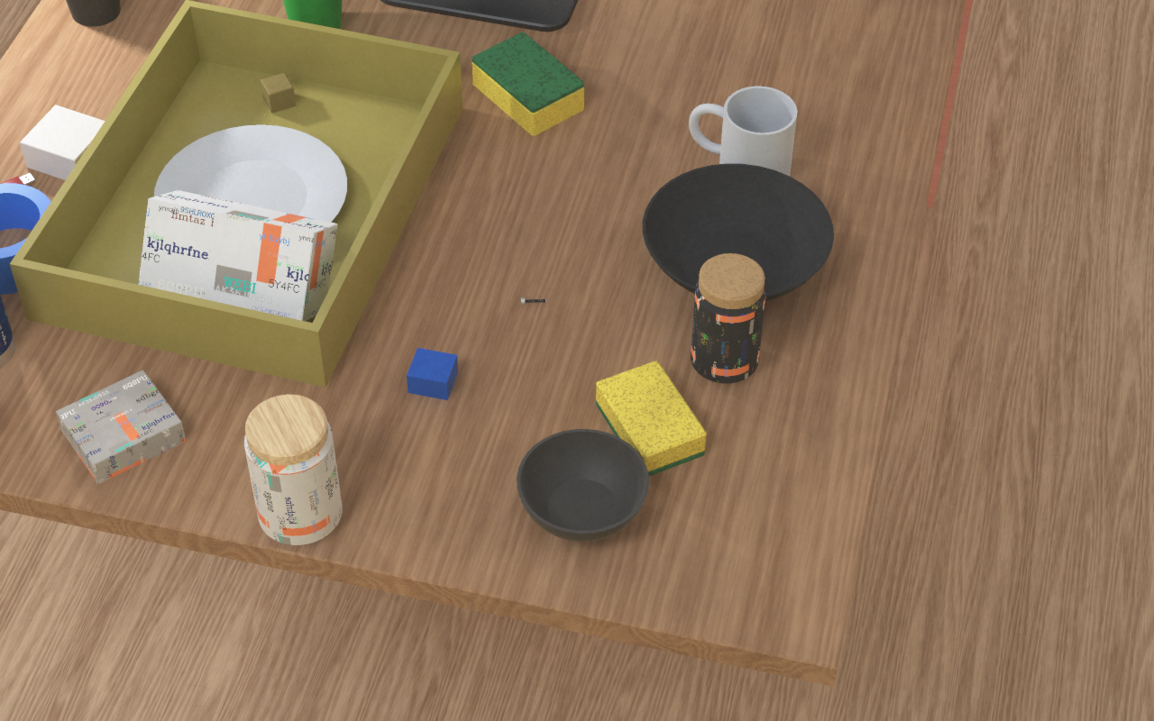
| the block @ <278, 93> camera depth (metres) | 2.04 |
| the jar @ <728, 318> depth (from camera) (metres) | 1.75 |
| farther object (the spot at pixel <63, 473> | the spot at pixel <514, 18>) | spot at pixel <514, 18> |
| which nearer the spot at pixel <84, 533> vs the box @ <59, 141> | box @ <59, 141> |
